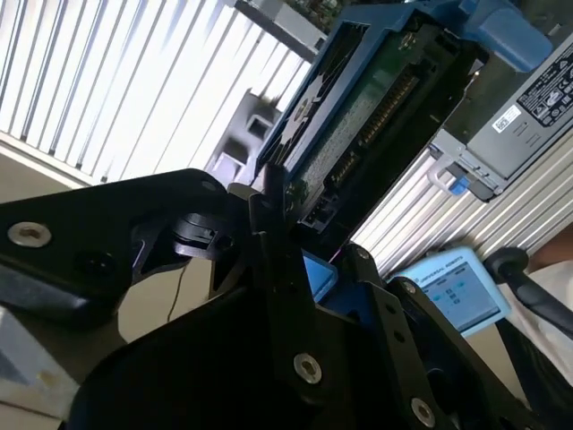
Does the spot at pixel (341, 348) fall at a range of less than 0.033 m from the camera? True or false?
false
How far from the camera would you say the spot at pixel (16, 151) is?
0.525 m
I'd like the distance from the camera to the spot at pixel (423, 222).
0.598 m
Let me know the depth of the spot at pixel (509, 15).
0.089 m
